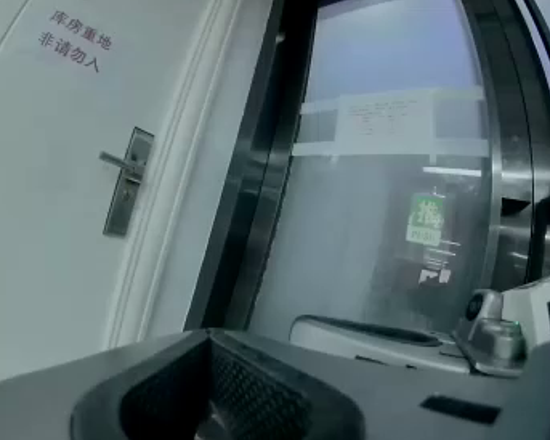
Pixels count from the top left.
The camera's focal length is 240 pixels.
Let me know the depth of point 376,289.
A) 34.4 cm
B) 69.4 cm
B)
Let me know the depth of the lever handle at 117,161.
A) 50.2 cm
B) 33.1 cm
A)
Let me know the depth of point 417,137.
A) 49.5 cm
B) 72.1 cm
B)
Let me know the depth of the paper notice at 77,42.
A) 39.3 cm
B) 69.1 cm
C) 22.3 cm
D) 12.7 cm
A)
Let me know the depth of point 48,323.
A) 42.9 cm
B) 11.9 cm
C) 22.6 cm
A)
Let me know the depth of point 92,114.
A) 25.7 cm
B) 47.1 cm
B)
